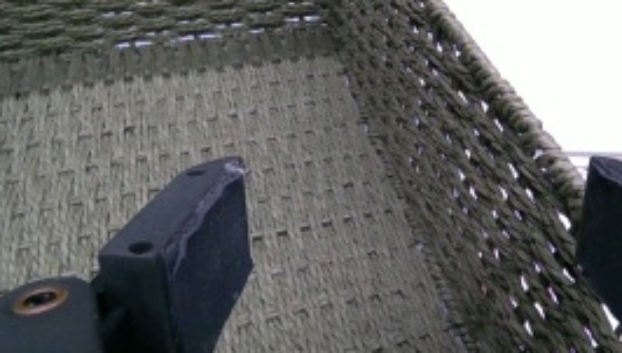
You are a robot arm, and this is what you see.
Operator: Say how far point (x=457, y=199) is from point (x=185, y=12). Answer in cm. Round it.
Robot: approx. 25 centimeters
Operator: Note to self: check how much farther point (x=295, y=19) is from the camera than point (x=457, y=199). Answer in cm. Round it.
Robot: approx. 17 centimeters
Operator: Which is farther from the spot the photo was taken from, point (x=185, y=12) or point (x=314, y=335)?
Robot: point (x=185, y=12)
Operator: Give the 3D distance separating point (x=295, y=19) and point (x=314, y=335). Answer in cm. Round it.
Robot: approx. 24 centimeters
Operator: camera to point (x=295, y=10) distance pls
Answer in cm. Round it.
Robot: approx. 37 centimeters
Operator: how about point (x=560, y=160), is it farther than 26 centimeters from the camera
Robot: no
